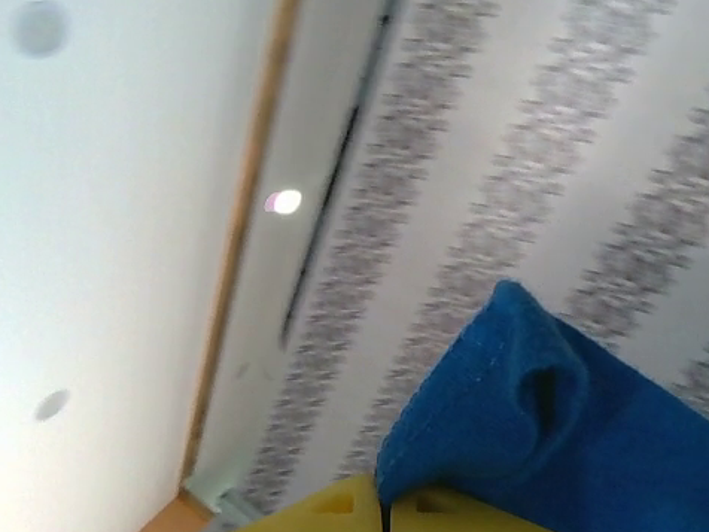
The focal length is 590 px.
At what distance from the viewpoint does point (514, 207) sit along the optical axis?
59.9cm

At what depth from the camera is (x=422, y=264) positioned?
68.2cm

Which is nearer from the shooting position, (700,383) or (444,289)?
(700,383)

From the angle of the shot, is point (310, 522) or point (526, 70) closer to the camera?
point (310, 522)

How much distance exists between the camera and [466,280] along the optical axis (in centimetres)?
66.0

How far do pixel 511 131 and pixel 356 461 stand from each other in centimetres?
53.8

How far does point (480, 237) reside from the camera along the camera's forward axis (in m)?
0.632

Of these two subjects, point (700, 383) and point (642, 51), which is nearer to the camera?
point (642, 51)

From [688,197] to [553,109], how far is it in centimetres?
14.4

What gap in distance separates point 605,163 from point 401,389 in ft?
1.279

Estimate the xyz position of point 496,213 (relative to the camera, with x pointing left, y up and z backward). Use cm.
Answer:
(-14.9, 5.4, -61.1)

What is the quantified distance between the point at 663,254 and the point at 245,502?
2.694ft

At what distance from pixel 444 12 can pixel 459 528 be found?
56.4 cm

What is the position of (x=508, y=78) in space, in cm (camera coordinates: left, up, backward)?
(-14.6, 17.7, -55.2)

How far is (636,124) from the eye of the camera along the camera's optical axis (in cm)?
51.0

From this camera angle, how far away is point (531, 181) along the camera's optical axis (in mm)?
579

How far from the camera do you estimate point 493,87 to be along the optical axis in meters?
0.563

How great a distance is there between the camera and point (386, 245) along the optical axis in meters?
0.697

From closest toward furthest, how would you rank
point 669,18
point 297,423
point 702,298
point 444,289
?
point 669,18 → point 702,298 → point 444,289 → point 297,423

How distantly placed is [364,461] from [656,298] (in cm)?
48.5

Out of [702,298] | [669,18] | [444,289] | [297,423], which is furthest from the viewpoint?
[297,423]

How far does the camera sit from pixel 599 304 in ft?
1.937

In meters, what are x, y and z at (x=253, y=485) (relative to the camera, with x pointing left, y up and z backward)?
(0.174, -0.380, -1.010)
